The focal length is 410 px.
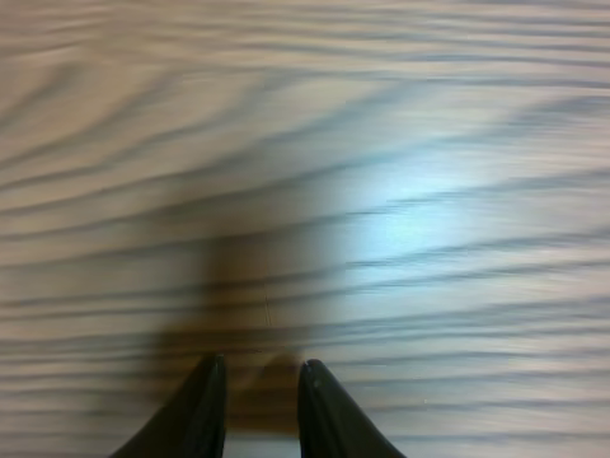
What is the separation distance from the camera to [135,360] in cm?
10.9

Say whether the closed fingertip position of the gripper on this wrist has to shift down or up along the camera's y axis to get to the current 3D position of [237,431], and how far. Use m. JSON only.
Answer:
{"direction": "down", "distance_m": 0.020}

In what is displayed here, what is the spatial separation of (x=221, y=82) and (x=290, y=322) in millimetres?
69

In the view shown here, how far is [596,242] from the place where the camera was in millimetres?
115

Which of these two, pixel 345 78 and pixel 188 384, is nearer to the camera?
pixel 188 384

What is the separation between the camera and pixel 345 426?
2.48 inches

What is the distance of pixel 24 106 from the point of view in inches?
4.43

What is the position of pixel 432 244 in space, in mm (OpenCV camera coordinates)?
(34, 4, 114)

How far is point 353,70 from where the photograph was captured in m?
0.116

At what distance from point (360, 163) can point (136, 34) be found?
74 millimetres

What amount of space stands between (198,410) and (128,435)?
0.187 ft

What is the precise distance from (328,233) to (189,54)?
64mm

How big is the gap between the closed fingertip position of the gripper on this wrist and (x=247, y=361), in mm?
16

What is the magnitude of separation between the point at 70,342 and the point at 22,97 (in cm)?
7.2

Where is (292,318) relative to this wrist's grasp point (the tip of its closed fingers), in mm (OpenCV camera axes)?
(7, -10, 17)

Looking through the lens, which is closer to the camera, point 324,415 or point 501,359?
point 324,415

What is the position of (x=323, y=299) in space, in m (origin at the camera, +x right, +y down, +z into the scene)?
(0.005, 0.019, 0.112)

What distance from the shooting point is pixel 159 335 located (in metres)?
0.109

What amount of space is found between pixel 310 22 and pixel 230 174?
0.049m

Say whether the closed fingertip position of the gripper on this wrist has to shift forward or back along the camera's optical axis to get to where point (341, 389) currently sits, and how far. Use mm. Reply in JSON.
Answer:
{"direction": "back", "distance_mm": 18}

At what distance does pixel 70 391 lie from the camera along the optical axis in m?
0.108

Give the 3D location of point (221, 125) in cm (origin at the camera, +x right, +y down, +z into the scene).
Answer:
(-2.3, -2.9, 11.4)

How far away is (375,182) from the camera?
0.114 metres

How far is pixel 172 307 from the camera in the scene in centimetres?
11.0
